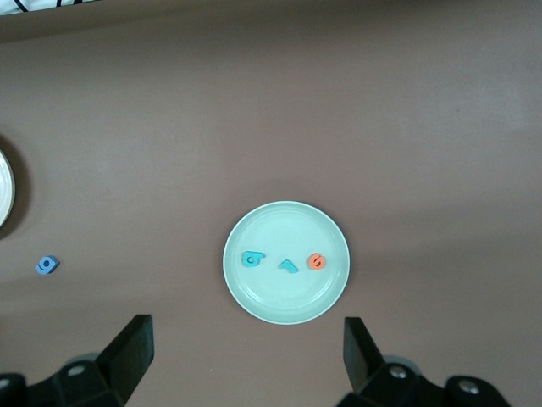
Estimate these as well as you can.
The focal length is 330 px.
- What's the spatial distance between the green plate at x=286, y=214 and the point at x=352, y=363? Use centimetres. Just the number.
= 40.0
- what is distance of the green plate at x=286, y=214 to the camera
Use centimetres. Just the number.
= 52.9
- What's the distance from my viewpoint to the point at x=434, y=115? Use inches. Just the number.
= 20.3
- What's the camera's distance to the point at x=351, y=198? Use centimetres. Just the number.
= 52.9
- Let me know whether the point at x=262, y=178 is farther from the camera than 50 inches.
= no
